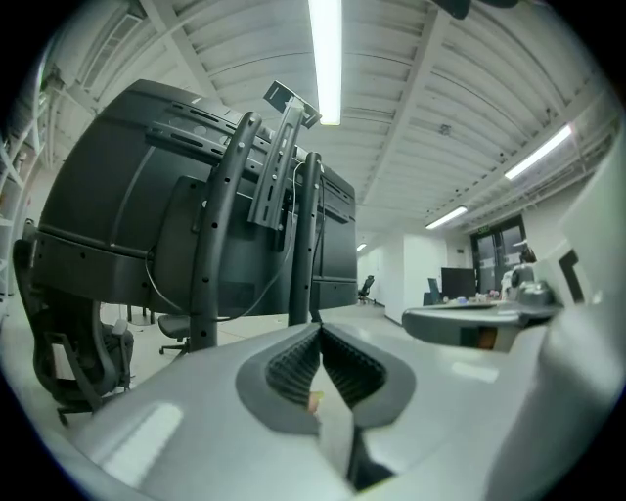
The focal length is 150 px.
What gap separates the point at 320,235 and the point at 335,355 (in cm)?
49.5

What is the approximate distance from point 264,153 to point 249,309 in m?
0.412

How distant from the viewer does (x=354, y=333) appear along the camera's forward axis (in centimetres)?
8.5

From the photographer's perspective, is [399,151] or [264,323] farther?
[264,323]

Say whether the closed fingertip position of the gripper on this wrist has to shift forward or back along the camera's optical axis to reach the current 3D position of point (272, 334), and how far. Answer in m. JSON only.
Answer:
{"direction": "back", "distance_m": 0.023}

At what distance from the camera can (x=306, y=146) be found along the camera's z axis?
1.840 metres

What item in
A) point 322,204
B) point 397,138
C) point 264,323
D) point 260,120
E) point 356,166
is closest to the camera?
point 260,120

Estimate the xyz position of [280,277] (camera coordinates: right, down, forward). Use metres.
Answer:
(-0.098, 0.075, 0.396)

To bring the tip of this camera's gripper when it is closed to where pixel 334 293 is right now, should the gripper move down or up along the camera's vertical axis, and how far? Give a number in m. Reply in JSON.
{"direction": "down", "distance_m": 0.110}

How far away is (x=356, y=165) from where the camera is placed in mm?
2156

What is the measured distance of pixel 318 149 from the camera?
188.5 centimetres

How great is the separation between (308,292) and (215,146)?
16.21 inches

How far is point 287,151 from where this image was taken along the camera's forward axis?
0.390 metres

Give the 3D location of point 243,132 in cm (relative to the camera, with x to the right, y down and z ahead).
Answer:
(-16.4, -26.5, 26.0)

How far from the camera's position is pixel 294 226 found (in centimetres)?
44.8

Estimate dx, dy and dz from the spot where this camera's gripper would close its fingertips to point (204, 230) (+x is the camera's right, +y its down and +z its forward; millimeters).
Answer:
(-194, -87, 103)

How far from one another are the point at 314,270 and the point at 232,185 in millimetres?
372

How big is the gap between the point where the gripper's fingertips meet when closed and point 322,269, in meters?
0.435

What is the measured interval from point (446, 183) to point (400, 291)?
271.6 cm

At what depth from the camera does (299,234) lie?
362 millimetres

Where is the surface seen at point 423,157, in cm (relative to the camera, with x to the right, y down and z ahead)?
(156.3, -136.2, 166.3)

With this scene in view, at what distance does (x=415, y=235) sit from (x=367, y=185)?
2.155 m

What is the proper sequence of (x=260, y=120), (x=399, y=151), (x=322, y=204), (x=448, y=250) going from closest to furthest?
(x=260, y=120)
(x=322, y=204)
(x=399, y=151)
(x=448, y=250)

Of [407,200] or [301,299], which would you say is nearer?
[301,299]

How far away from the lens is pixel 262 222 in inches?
12.90

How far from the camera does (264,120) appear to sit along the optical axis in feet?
4.666

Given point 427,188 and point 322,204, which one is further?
point 427,188
